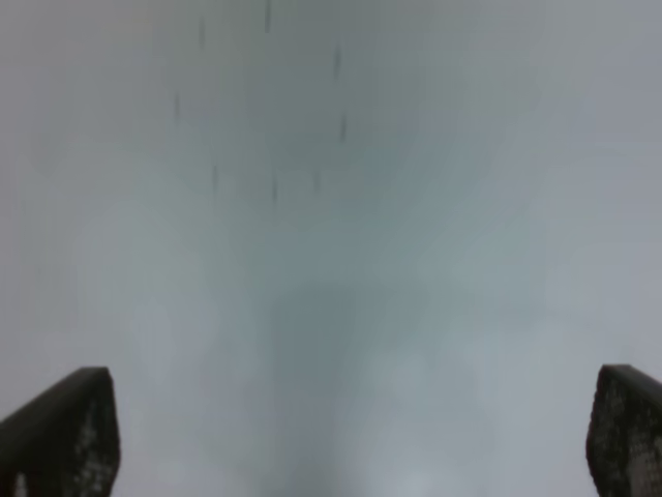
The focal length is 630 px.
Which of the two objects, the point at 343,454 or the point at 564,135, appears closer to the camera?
the point at 564,135

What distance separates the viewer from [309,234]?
30.4 cm

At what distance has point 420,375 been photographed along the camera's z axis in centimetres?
32.0

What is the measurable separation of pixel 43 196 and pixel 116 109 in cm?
5.5

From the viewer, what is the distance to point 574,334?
31.4 cm

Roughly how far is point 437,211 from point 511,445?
0.13m

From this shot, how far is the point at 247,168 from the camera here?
0.30 m

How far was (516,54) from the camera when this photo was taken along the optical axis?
28.4cm

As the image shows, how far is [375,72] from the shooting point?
0.939 feet

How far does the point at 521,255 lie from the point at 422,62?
4.03 inches

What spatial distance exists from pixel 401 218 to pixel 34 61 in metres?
0.18

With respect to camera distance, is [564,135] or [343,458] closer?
[564,135]

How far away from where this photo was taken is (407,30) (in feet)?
0.93

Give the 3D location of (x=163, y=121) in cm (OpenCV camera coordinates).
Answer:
(-7.8, -5.9, 29.2)

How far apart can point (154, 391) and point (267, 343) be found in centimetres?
6.4

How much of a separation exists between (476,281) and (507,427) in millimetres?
80

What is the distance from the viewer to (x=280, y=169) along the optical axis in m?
0.30

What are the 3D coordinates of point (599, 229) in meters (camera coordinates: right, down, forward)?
(0.126, -0.010, 0.301)

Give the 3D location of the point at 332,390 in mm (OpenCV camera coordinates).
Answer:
(0, 72, 323)

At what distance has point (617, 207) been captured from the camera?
29.9 cm
